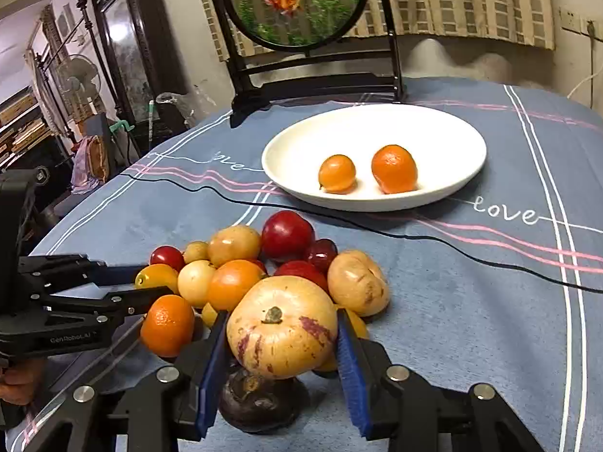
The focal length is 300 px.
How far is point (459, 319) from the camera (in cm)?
15.7
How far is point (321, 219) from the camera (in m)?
0.27
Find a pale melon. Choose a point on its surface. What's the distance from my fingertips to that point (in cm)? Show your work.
Where the fingertips would meet: at (287, 324), depth ≈ 12.9 cm
Pale melon: at (281, 328), depth ≈ 9.7 cm
Ahead = object depth − fingertip depth = 9.7 − 12.9 = -3.2 cm
Right of the fingertips ≈ -0.2 cm
Down from the fingertips ≈ -0.8 cm
Straight-line distance = √(ahead² + right² + down²) = √((-3.2)² + (-0.2)² + (-0.8)²) = 3.3 cm
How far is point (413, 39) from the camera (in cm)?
84.2
